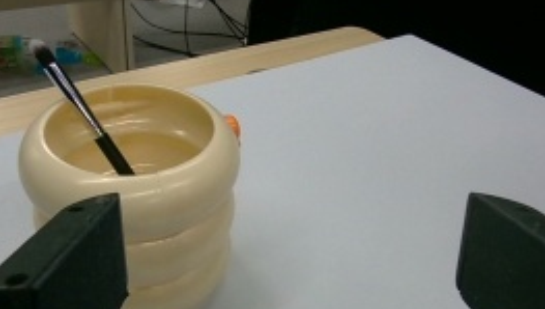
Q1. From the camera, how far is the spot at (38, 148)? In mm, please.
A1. 192 millimeters

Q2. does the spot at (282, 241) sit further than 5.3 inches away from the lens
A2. yes

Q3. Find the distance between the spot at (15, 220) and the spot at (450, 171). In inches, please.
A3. 13.6 inches

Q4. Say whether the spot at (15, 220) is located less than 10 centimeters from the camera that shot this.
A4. no

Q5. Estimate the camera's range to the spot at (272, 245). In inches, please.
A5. 11.6 inches

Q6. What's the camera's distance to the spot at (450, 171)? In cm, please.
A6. 40.1 centimeters

